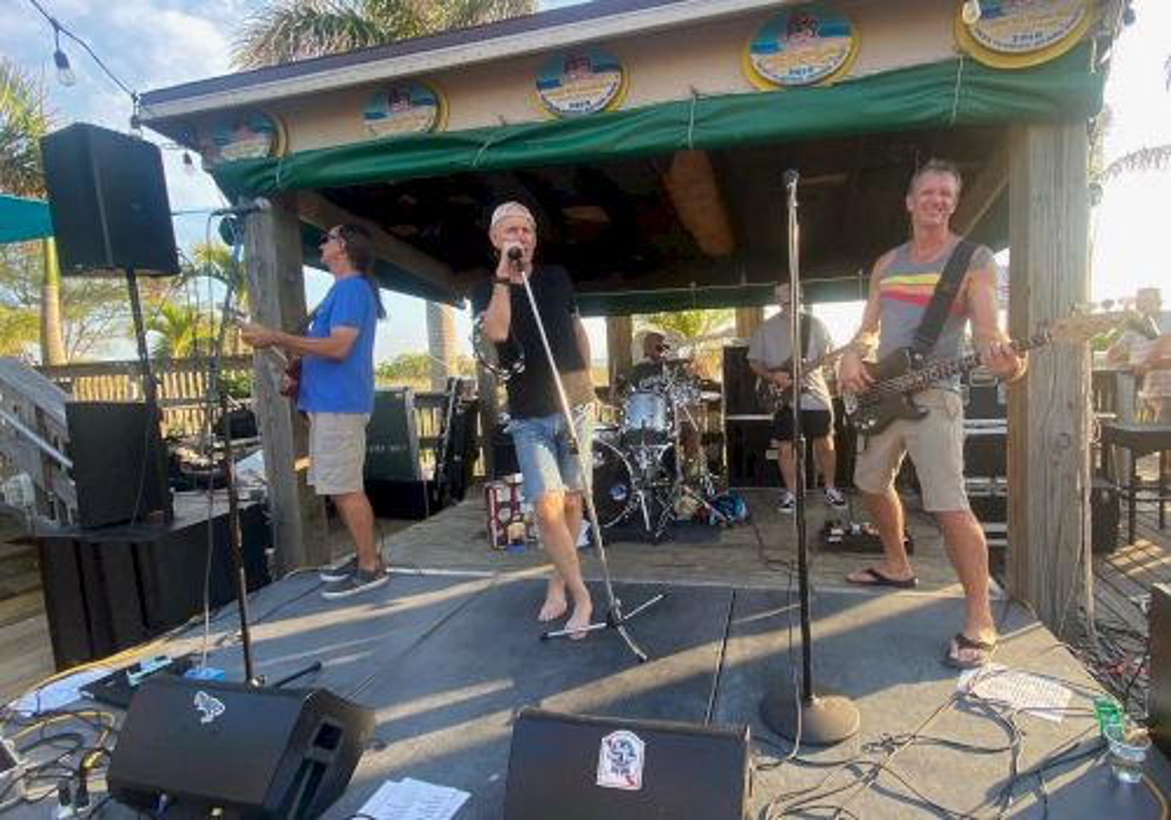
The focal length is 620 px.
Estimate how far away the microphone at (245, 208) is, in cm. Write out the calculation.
Edge pixels: (211, 216), (270, 203)
True size across the view ≈ 21.1 cm
Size in the image = √((270 - 211)² + (216 - 203)²) = 60 px
Depth = focal length × true size / size in the image = 620 × 21.1 / 60 = 218.0 cm
